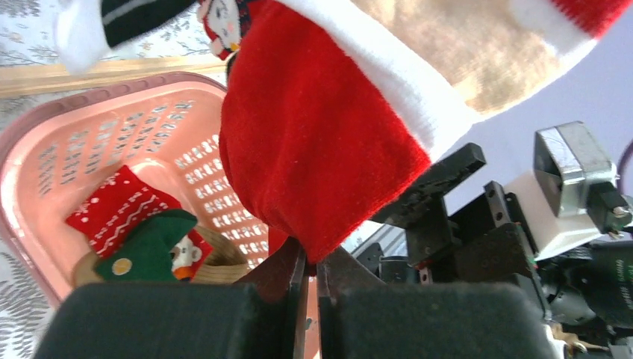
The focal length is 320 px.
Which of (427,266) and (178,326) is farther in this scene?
(427,266)

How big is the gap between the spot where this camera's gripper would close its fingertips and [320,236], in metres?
0.053

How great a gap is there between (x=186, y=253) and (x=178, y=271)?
0.021m

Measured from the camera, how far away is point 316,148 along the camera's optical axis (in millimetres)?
97

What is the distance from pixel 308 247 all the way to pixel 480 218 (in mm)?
182

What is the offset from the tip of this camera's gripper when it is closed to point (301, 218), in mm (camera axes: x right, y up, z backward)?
(-3, 7, 46)

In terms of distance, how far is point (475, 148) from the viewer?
24.1cm

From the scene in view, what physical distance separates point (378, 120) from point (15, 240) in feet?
0.728

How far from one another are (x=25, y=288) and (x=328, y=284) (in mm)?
372

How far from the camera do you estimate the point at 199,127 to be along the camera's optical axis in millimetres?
335

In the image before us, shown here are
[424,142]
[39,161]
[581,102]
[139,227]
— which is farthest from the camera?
[581,102]

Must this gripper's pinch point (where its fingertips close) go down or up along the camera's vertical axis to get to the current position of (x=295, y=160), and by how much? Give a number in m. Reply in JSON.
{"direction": "up", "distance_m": 0.026}

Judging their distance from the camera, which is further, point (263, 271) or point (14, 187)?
point (14, 187)

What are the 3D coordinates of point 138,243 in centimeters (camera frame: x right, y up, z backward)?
(-17.9, -6.0, -31.8)

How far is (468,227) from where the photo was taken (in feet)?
0.800

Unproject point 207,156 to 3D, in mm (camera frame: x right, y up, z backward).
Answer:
(-127, 30, -366)

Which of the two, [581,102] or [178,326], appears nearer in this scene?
[178,326]

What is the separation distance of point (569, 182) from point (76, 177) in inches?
15.95

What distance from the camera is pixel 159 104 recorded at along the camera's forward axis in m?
0.262

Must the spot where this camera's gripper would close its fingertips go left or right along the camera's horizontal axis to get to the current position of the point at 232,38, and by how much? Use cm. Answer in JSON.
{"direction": "left", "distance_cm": 7.0}

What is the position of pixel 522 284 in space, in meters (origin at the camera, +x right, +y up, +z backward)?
(0.112, -0.056, -0.174)

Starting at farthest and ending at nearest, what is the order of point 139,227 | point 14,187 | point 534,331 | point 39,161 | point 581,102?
1. point 581,102
2. point 139,227
3. point 39,161
4. point 14,187
5. point 534,331

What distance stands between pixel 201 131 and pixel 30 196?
153mm

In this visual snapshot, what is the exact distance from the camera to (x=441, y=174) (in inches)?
9.79

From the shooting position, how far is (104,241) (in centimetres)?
33.1

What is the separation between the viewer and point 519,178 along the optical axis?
21.9cm

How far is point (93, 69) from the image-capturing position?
34.5 cm
